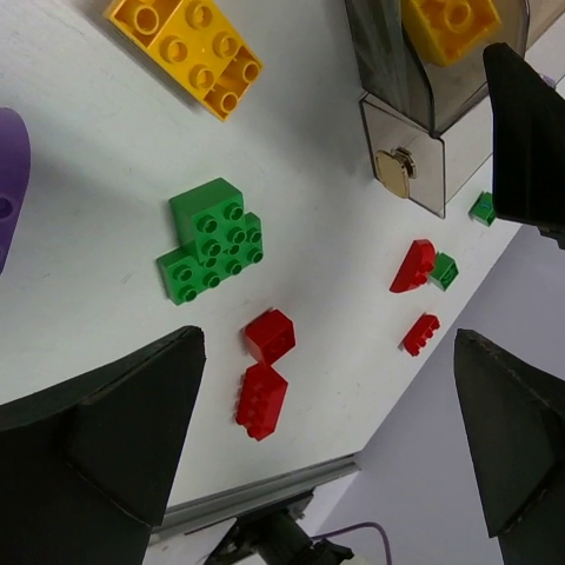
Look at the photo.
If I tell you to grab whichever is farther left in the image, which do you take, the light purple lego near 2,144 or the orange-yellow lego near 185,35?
The light purple lego.
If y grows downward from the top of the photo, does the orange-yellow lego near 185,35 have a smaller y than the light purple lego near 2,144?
Yes.
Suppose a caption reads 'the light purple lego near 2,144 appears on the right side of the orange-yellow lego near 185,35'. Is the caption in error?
Yes.
